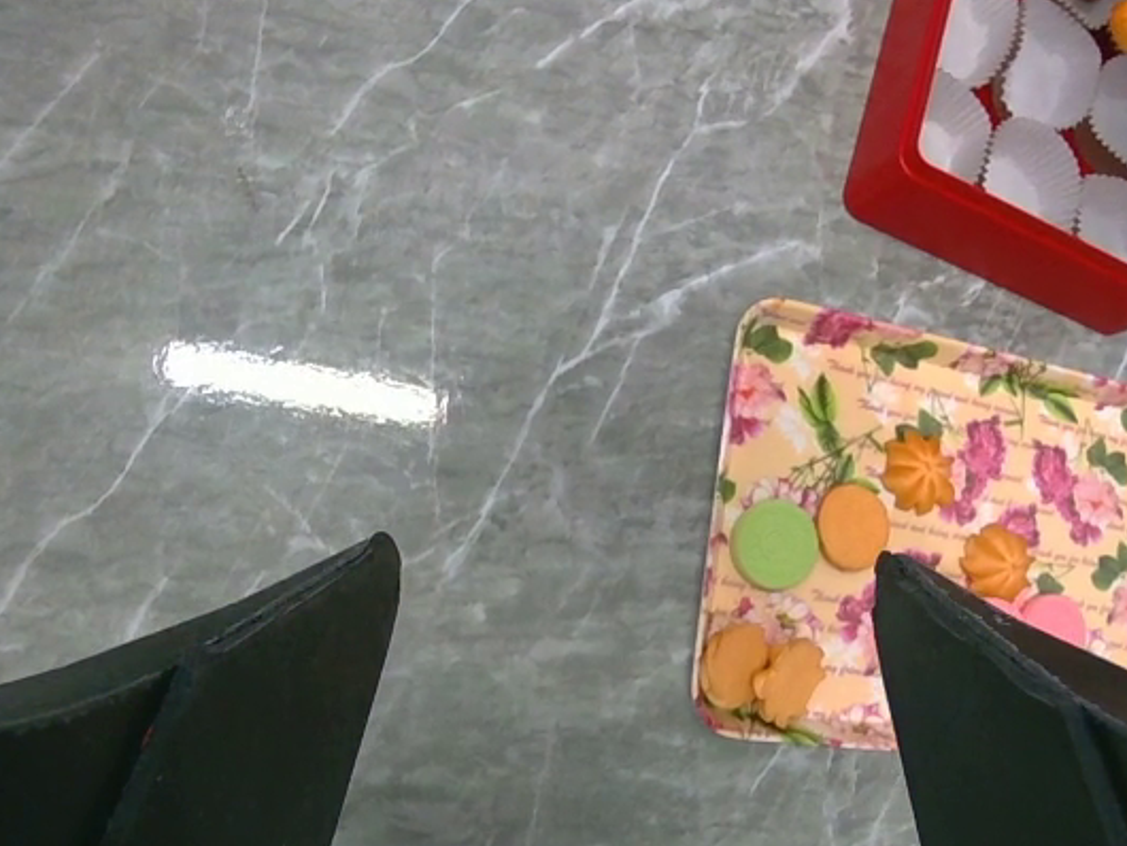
Input: To tow the red box at (898, 194) further from the centre of the photo, which side of it should the rope be tied to, right or left? Return JSON.
Output: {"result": "right"}
Input: With the gripper at the image centre, which of its sides is more likely to bump the green cookie, left or right? Return JSON.
Output: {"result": "right"}
